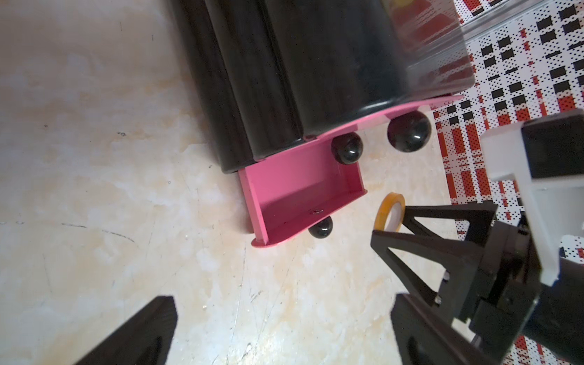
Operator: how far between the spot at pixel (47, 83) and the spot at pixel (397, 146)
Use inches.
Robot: 10.4 in
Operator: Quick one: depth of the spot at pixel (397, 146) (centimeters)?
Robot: 18.4 cm
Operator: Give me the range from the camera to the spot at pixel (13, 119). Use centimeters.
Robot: 14.9 cm
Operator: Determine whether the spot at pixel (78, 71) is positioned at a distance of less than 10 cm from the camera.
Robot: Nope
